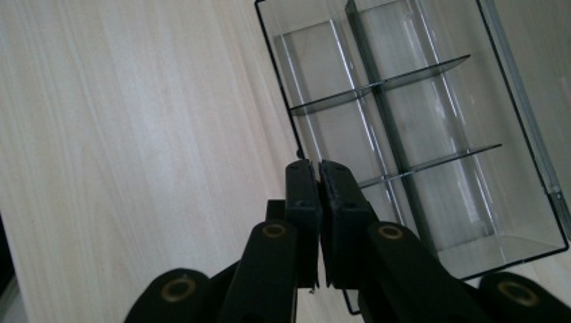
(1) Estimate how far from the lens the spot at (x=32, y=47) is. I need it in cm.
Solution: In this image, the depth of the spot at (x=32, y=47) is roughly 21.3 cm.
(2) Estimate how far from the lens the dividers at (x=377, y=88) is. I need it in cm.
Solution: In this image, the depth of the dividers at (x=377, y=88) is roughly 20.3 cm.
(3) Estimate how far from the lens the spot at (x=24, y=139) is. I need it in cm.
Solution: In this image, the depth of the spot at (x=24, y=139) is roughly 20.9 cm.
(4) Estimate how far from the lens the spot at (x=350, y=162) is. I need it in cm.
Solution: In this image, the depth of the spot at (x=350, y=162) is roughly 20.5 cm.
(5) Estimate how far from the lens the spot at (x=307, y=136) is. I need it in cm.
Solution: In this image, the depth of the spot at (x=307, y=136) is roughly 20.6 cm.
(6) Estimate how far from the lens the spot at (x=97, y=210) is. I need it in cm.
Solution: In this image, the depth of the spot at (x=97, y=210) is roughly 20.6 cm.
